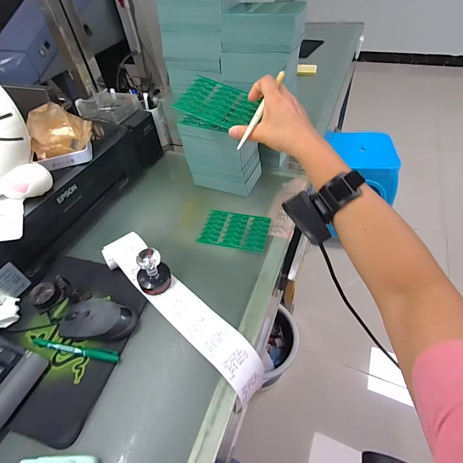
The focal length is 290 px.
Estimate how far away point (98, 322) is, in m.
0.411
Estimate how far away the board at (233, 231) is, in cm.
55.7
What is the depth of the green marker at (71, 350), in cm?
41.9
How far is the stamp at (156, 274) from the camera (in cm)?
45.9
